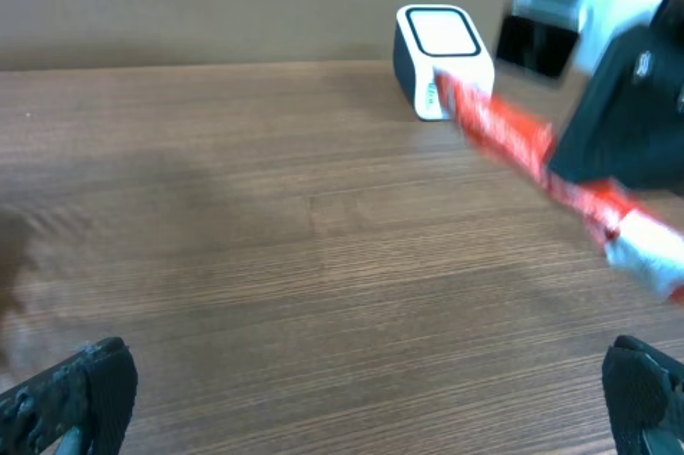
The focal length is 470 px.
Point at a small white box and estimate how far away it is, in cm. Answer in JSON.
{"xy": [438, 40], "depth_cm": 49.9}
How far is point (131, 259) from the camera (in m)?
0.321
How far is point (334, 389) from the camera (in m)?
0.258
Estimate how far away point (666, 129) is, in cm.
18.3
